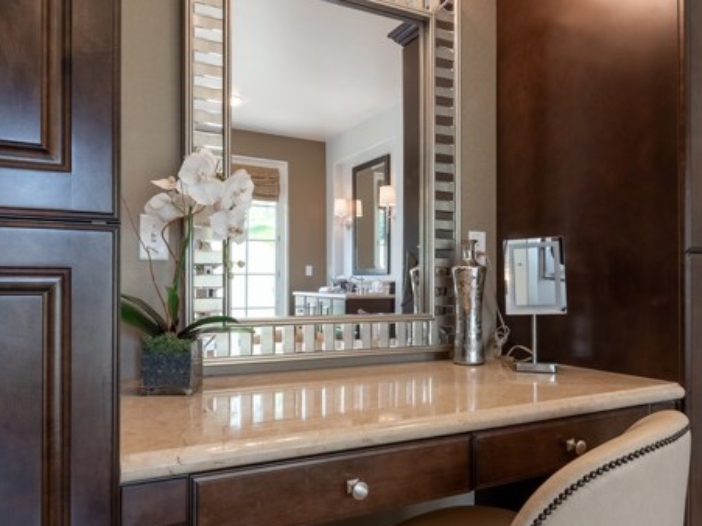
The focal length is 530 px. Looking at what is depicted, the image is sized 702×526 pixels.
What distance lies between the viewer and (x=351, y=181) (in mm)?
1708

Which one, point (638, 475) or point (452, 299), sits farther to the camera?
point (452, 299)

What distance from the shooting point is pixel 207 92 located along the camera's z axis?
1437 millimetres

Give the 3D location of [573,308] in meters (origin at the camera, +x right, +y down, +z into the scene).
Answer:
(0.68, 0.14, 1.65)

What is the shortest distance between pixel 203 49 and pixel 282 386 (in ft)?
3.03

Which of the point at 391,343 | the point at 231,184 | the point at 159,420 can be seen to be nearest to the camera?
the point at 159,420

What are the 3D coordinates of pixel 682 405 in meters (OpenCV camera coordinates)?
(0.85, 0.37, 1.37)

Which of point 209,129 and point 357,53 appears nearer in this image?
point 209,129

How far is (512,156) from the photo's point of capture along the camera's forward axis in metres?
1.90

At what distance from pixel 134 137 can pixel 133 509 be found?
965mm

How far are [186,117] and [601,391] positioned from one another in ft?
4.13

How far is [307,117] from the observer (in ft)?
5.36

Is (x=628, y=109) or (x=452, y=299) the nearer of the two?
(x=628, y=109)

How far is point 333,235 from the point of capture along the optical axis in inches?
65.5

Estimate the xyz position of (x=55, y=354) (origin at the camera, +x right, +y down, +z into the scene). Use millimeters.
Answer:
(-392, 121, 674)

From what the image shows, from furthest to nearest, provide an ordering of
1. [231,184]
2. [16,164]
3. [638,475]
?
[231,184] → [638,475] → [16,164]

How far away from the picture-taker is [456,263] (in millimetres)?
1837

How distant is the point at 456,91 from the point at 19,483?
5.54 feet

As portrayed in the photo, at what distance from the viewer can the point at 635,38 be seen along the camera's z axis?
1.51 meters

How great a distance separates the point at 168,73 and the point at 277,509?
113 centimetres

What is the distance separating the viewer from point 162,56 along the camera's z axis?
4.63ft

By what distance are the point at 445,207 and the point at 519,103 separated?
17.5 inches

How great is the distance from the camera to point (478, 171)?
1926mm
